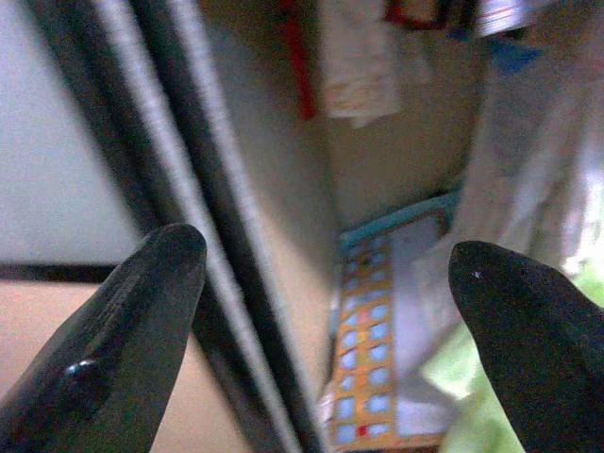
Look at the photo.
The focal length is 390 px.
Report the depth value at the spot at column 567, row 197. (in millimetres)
It's about 288mm away.
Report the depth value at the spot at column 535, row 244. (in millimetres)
It's about 334mm away.
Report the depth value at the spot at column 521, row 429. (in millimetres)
It's about 73mm away.
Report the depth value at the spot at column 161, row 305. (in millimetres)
It's about 71mm away.
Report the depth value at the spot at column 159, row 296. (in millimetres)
It's about 71mm away.
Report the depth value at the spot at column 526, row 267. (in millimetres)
It's about 75mm away.
